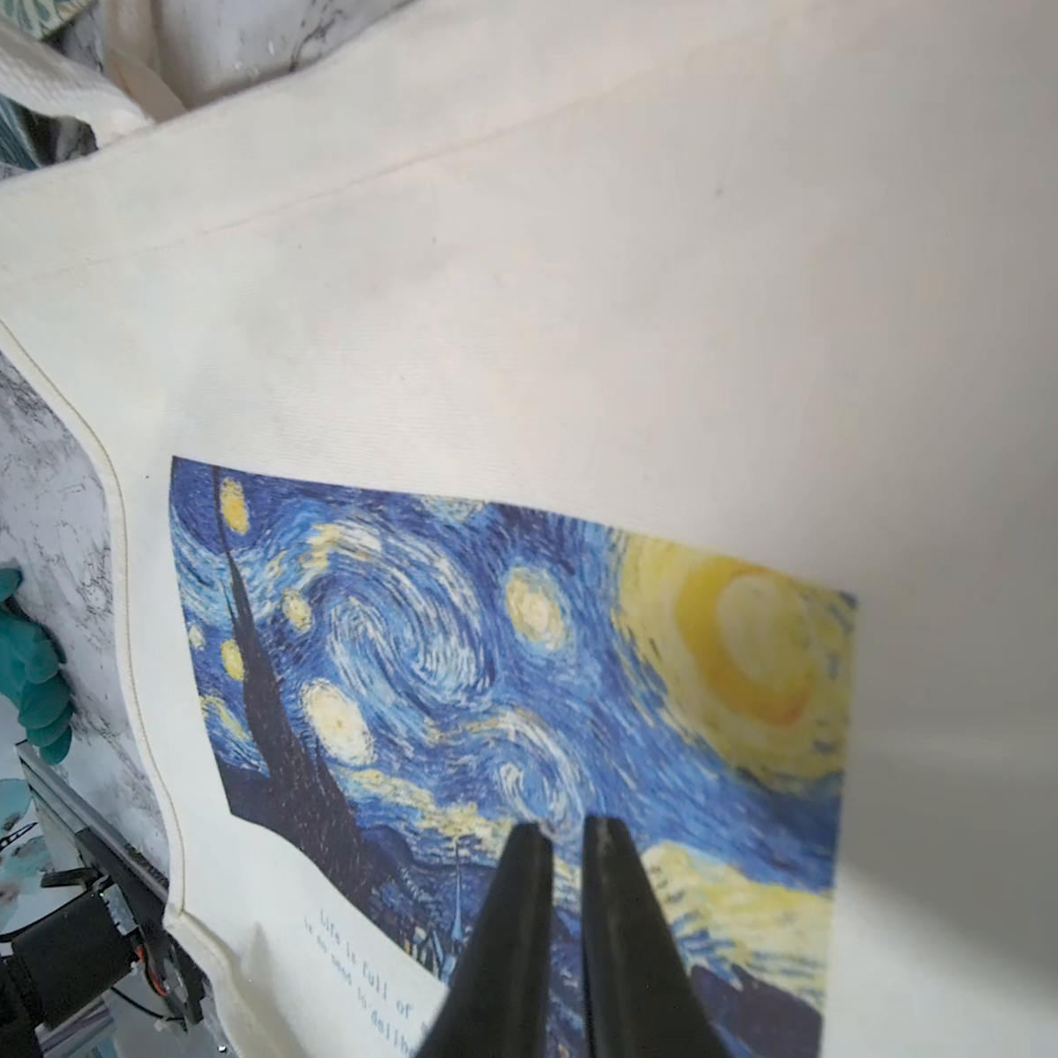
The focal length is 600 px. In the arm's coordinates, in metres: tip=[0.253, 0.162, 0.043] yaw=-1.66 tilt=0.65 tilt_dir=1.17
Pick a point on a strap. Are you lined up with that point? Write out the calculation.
Strap: at (120, 102)
Going straight down, the gripper lands at: (651, 749)
Gap right in the image ≈ -0.129 m
Gap up in the image ≈ 0.123 m
Image right, in the arm's axes = (cos(yaw), sin(yaw)) = (cos(-1.66), sin(-1.66)) = (-0.089, -0.996)
Image up, in the arm's axes = (-sin(yaw), cos(yaw)) = (0.996, -0.089)
Move = gap right · image right + gap up · image up = -0.129 · (-0.089, -0.996) + 0.123 · (0.996, -0.089) = (0.134, 0.118) m
Target = tip + move = (0.253, 0.162) + (0.134, 0.118) = (0.387, 0.280) m
Distance to move = √(0.134² + 0.118²) = 0.179 m
Lined up (within 0.02 m)? 0.179 ≥ 0.02, so no
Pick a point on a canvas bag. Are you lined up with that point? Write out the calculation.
Canvas bag: at (898, 294)
Going straight down, the gripper lands at: (651, 749)
Gap right in the image ≈ 0.033 m
Gap up in the image ≈ 0.080 m
Image right, in the arm's axes = (cos(yaw), sin(yaw)) = (cos(-1.66), sin(-1.66)) = (-0.089, -0.996)
Image up, in the arm's axes = (-sin(yaw), cos(yaw)) = (0.996, -0.089)
Move = gap right · image right + gap up · image up = 0.033 · (-0.089, -0.996) + 0.080 · (0.996, -0.089) = (0.077, -0.040) m
Target = tip + move = (0.253, 0.162) + (0.077, -0.040) = (0.330, 0.122) m
Distance to move = √(0.077² + (-0.040)²) = 0.087 m
Lined up (within 0.02 m)? 0.087 ≥ 0.02, so no
